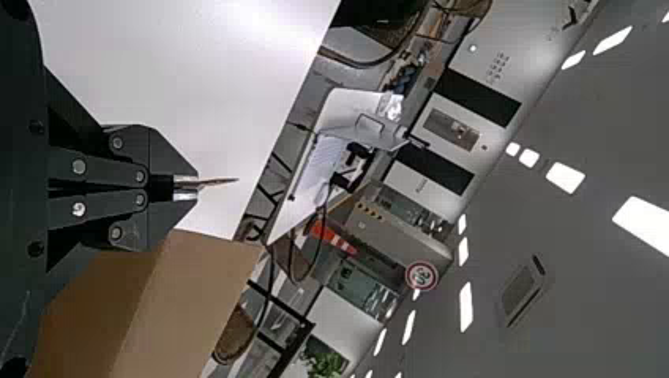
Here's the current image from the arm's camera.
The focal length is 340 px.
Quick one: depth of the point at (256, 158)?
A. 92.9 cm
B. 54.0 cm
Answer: B. 54.0 cm
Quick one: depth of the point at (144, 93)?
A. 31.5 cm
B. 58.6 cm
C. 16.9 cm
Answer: A. 31.5 cm
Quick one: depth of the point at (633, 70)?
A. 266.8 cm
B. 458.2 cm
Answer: B. 458.2 cm
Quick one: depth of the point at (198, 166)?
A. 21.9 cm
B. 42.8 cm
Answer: B. 42.8 cm
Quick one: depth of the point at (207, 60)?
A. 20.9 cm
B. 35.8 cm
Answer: B. 35.8 cm
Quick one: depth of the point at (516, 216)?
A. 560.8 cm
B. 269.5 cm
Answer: A. 560.8 cm
